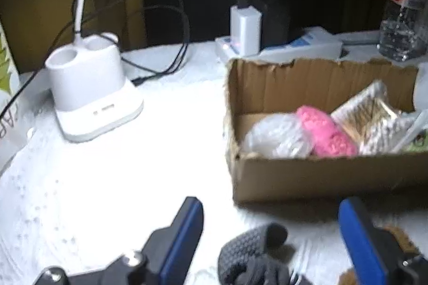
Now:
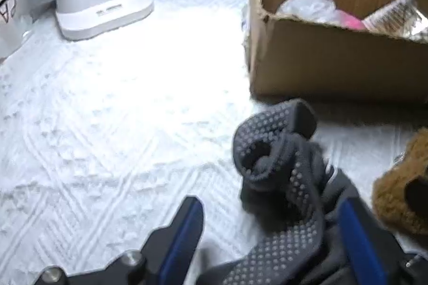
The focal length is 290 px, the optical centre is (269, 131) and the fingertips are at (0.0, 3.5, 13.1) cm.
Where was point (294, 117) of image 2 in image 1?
[264, 241]
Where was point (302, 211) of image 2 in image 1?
out of view
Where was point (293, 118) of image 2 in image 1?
[263, 242]
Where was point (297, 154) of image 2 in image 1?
[265, 273]
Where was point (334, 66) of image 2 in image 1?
[301, 181]
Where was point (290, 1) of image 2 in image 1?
[260, 123]
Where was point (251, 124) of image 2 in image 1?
[230, 249]
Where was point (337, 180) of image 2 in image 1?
out of view
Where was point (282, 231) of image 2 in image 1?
out of view
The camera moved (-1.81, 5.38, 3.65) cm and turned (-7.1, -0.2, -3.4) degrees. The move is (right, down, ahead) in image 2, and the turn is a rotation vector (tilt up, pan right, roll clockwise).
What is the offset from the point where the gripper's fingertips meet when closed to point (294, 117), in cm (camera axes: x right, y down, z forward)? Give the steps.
Same point in image 1: (264, 241)
Lens distortion: too large to triangulate
Estimated depth ≈ 14.3 cm
Right of the camera = (x - centre x) × depth / focal length = (294 - 269) × 14.3 / 290 = 1.2 cm
Down from the camera = (y - centre y) × depth / focal length = (117 - 131) × 14.3 / 290 = -0.7 cm
From the fingertips = (right, down, depth) - fingertips = (1.2, -0.7, 14.3) - (0.0, 3.5, 13.1) = (1.2, -4.2, 1.2) cm
Between the fingers? no
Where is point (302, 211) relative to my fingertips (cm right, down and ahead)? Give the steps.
Same point in image 1: out of view, so can't triangulate
Estimated depth ≈ 13.2 cm
Right of the camera ≈ 1.6 cm
Down from the camera ≈ 3.8 cm
From the fingertips = (right, down, depth) - fingertips = (1.6, 3.8, 13.2) - (0.0, 3.5, 13.1) = (1.6, 0.3, 0.1) cm
Between the fingers? yes
